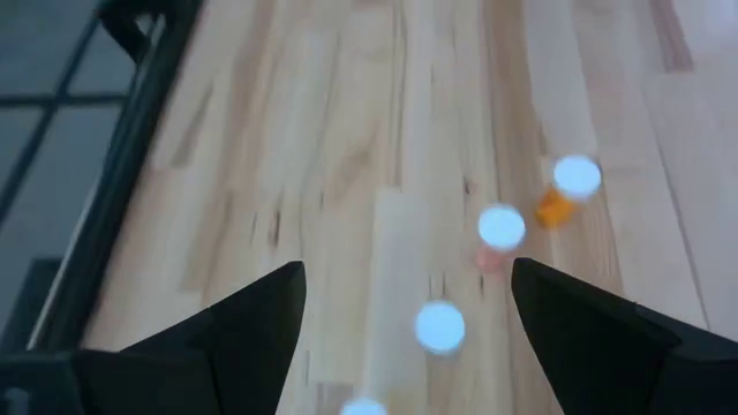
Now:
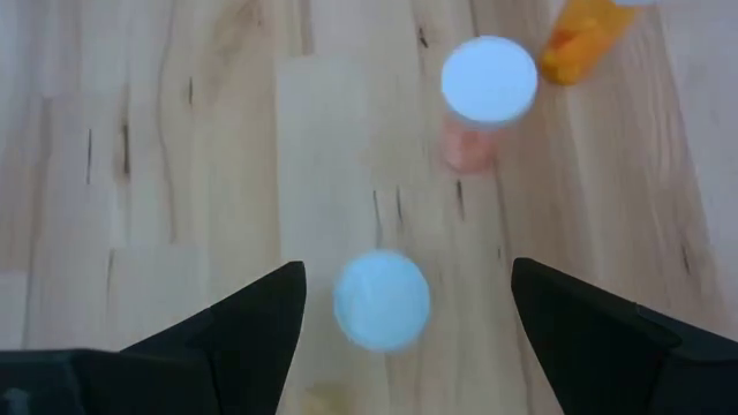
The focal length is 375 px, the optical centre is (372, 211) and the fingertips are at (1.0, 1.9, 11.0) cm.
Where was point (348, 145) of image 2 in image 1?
[417, 246]
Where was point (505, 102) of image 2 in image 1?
[509, 237]
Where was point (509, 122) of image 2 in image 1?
[509, 248]
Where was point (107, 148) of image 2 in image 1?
[265, 225]
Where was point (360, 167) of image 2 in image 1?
[422, 260]
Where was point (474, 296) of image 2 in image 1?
[485, 346]
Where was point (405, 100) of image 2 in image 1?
[453, 223]
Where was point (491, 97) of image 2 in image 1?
[501, 235]
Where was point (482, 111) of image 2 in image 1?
[496, 241]
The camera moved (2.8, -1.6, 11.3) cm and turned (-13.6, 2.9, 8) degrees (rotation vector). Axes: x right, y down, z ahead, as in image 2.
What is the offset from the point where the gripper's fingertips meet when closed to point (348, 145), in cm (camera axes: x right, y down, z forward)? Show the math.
Same point in image 1: (417, 246)
Lens distortion: small
With the camera's turn undone = (417, 246) rotated by (13.6, -2.9, -8) degrees = (396, 151)
Disparity in x = 396 - 348 = 48 px
Pixels from centre = 396 - 372 = 24 px
Depth = (focal length * move right - pixels from centre * move ahead) / disparity = (375 * 2.8 - 24 * 11.3) / 48 = (1050 - 271.2) / 48 = 778.8 / 48 = 16.2 cm
Right of the camera = (x - centre x) * depth / focal length = (348 - 372) * 16.2 / 375 = -1.0 cm
Down from the camera = (y - centre y) * depth / focal length = (145 - 211) * 16.2 / 375 = -2.9 cm
Offset = (right, down, depth) - fingertips = (-1.0, -2.9, 16.2) - (1.0, 1.9, 11.0) = (-2.0, -4.8, 5.2) cm
Would closing now pinch that exact spot? no
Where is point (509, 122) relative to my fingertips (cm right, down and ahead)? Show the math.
Same point in image 1: (509, 248)
Lens distortion: small, but the shift is too small to rely on once the turn is undone
Estimated depth ≈ 10.2 cm
Right of the camera = (x - centre x) * depth / focal length = (509 - 372) * 10.2 / 375 = 3.7 cm
Down from the camera = (y - centre y) * depth / focal length = (122 - 211) * 10.2 / 375 = -2.4 cm
Offset = (right, down, depth) - fingertips = (3.7, -2.4, 10.2) - (1.0, 1.9, 11.0) = (2.7, -4.3, -0.8) cm
Would closing now pinch that exact spot? no
